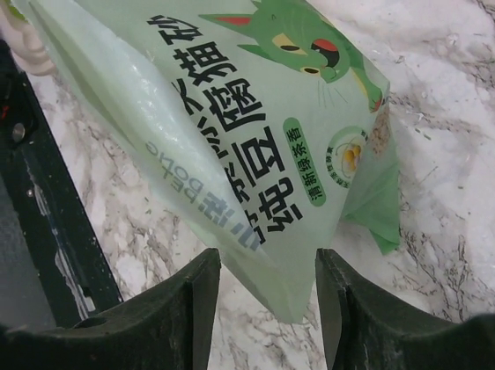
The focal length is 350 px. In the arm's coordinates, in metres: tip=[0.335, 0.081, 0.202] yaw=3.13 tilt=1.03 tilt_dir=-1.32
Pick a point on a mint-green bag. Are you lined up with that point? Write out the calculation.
Mint-green bag: pixel (241, 134)
Spot straight below the gripper: (293, 253)
Offset right in the image ≈ -0.015 m
Offset up in the image ≈ 0.056 m
Image right, in the arm's axes = (cos(yaw), sin(yaw)) = (cos(3.13), sin(3.13)) = (-1.000, 0.012)
Image up, in the arm's axes = (-sin(yaw), cos(yaw)) = (-0.012, -1.000)
Move = offset right × image right + offset up × image up = -0.015 × (-1.000, 0.012) + 0.056 × (-0.012, -1.000) = (0.014, -0.056) m
New position = tip + move = (0.335, 0.081) + (0.014, -0.056) = (0.349, 0.025) m
Length of the move = √(0.014² + (-0.056)²) = 0.058 m
Lined up (within 0.02 m)? 0.058 ≥ 0.02, so no
